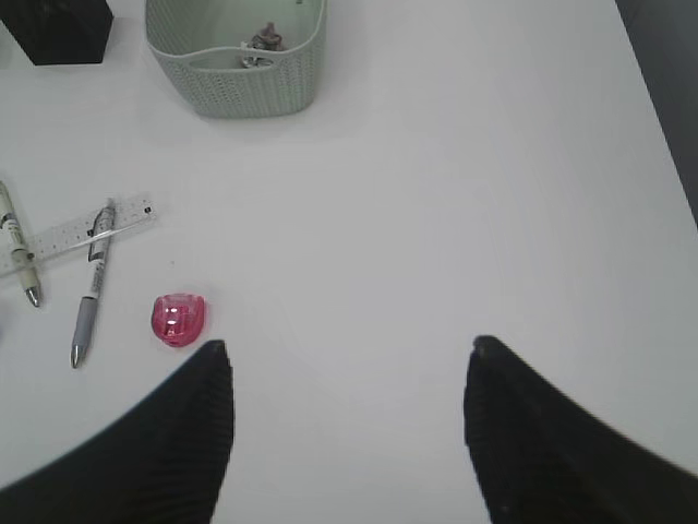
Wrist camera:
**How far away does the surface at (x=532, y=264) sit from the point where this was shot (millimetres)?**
444 mm from the camera.

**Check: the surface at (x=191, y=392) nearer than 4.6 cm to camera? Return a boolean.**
false

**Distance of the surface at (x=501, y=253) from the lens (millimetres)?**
450 mm, roughly.

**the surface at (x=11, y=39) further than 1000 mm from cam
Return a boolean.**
false

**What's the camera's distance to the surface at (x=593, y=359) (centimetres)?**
It's 40.8 cm away.

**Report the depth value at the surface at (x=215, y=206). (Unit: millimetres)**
It's roughly 479 mm from the lens.

